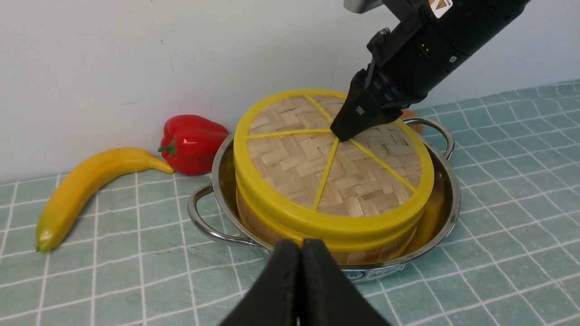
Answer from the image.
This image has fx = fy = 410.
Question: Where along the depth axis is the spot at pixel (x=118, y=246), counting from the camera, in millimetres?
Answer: approximately 455 millimetres

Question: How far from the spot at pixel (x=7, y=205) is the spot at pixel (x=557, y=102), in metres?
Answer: approximately 0.890 metres

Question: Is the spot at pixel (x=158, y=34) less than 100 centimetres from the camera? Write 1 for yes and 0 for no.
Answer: 1

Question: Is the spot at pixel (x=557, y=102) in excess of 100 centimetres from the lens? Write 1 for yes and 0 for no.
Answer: 0

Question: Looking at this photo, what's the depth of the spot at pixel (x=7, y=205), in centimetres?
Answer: approximately 49.4 centimetres

